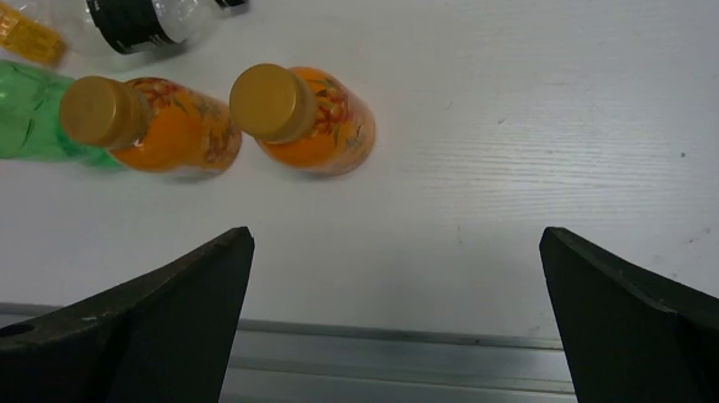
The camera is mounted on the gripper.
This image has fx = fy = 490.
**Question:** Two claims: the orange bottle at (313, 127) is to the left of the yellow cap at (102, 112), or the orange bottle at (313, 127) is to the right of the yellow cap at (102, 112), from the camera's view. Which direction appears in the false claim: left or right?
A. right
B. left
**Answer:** B.

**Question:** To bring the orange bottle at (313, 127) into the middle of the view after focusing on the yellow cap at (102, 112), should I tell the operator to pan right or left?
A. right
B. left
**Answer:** A.

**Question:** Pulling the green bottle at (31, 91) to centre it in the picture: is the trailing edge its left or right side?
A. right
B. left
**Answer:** B.

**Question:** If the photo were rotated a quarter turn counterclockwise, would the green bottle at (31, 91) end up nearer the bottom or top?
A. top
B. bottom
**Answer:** B.

